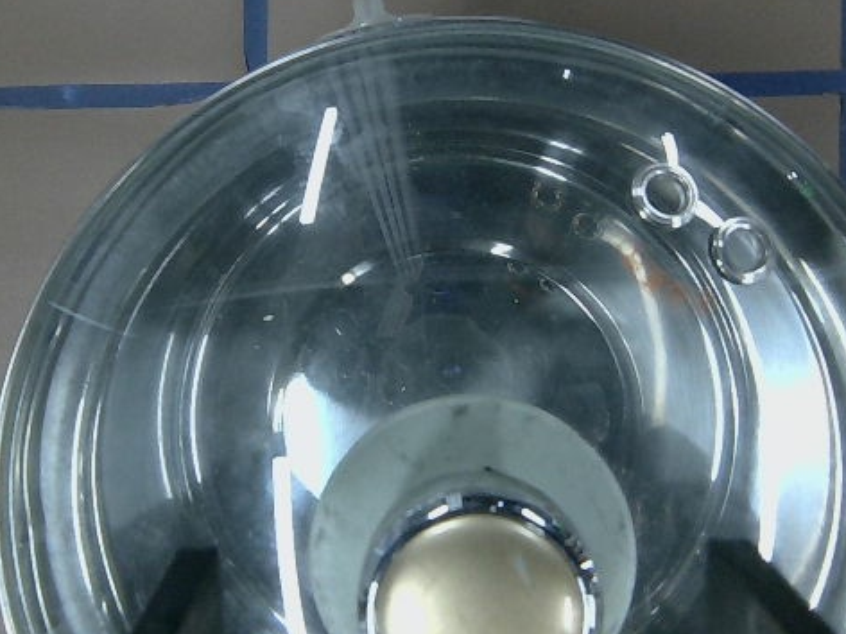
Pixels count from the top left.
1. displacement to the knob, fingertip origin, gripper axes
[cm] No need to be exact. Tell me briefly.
Travel 0 centimetres to the right, 0 centimetres down and 1 centimetre back.
